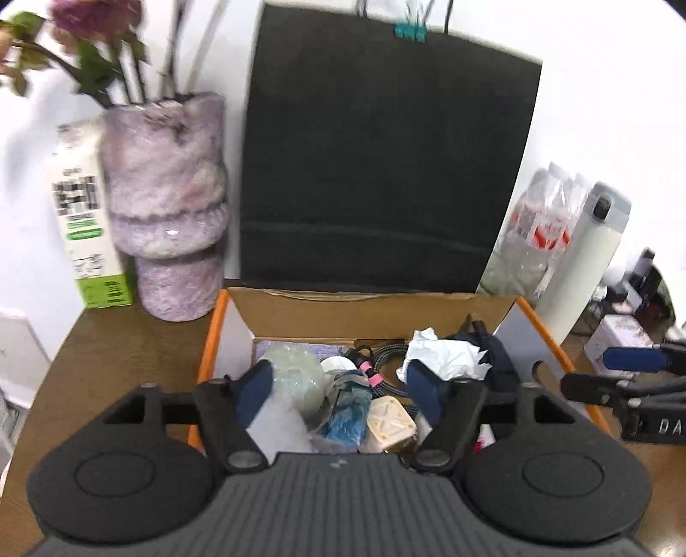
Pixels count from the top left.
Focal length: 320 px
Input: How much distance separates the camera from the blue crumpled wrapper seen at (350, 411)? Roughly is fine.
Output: 23cm
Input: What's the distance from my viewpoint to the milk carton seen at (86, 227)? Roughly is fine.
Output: 27cm
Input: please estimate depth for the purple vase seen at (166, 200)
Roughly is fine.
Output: 24cm
